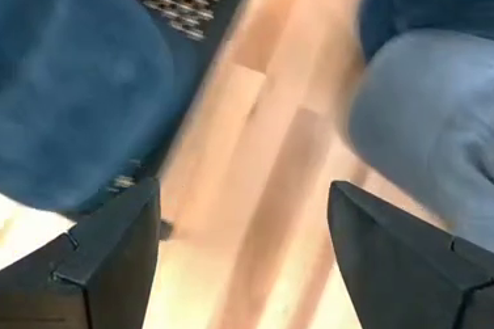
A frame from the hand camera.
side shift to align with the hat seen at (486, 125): right: 21.2 cm
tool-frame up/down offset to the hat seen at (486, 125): down: 5.2 cm
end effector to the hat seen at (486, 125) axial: 22.0 cm
